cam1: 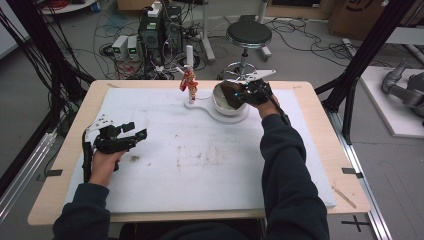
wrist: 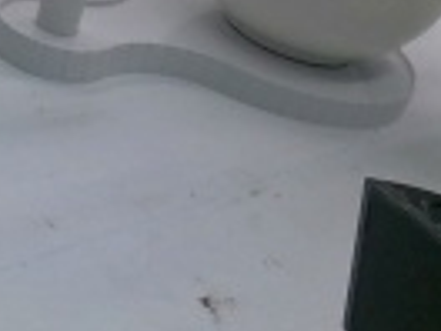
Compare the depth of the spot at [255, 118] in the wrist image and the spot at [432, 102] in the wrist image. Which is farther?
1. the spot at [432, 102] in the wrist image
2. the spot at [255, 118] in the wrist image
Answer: 1. the spot at [432, 102] in the wrist image
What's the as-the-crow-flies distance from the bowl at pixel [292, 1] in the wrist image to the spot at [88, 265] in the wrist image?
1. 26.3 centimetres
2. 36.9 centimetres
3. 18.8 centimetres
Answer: 3. 18.8 centimetres
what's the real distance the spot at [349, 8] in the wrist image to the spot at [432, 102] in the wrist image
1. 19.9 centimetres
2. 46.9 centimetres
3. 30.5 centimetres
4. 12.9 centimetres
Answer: 4. 12.9 centimetres
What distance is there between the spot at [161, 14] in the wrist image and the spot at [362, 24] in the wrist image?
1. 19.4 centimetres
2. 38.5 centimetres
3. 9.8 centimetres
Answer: 3. 9.8 centimetres
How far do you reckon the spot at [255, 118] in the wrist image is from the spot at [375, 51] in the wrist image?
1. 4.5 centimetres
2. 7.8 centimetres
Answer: 2. 7.8 centimetres
